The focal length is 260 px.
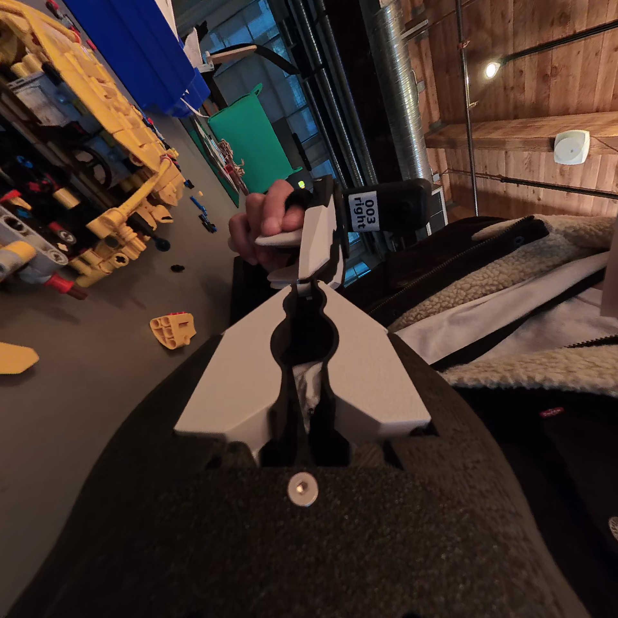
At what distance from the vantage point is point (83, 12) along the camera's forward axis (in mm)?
337

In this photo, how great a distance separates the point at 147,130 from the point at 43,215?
84 mm

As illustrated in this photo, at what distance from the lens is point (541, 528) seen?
149 mm

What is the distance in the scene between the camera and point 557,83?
89.76 inches

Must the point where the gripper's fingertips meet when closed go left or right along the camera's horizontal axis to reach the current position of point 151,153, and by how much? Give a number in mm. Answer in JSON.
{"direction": "left", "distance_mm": 91}

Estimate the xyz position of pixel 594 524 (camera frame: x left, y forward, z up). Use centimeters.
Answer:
(-15.3, 13.8, -11.5)

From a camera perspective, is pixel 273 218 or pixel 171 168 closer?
pixel 273 218

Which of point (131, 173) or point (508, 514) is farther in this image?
point (131, 173)

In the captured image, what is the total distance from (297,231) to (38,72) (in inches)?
6.19

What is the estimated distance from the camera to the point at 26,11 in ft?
0.337

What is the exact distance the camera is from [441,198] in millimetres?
3669

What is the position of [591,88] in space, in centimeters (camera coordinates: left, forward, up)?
(-228.1, 209.4, 178.5)

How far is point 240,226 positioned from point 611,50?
10.920 ft

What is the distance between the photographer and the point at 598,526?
137 millimetres

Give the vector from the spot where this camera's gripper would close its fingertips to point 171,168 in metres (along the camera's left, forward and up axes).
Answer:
(0.125, 0.083, 0.113)

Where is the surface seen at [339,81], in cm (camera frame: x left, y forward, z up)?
(-54.4, 464.0, 406.4)

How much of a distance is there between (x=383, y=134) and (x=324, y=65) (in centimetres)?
181.2

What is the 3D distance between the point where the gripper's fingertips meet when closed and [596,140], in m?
3.082

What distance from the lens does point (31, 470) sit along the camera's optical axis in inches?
3.52

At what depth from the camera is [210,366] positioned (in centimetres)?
8.1

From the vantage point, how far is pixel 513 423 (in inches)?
7.48

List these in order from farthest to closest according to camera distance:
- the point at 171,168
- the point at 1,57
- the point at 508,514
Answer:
the point at 171,168
the point at 1,57
the point at 508,514

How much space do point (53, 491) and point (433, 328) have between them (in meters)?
0.290

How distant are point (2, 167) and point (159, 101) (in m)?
0.406

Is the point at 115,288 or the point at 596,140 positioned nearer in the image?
the point at 115,288

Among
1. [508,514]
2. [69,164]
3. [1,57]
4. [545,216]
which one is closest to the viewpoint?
[508,514]

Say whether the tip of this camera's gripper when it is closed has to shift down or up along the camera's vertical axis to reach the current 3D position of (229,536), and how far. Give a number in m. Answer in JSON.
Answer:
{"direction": "down", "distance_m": 0.053}
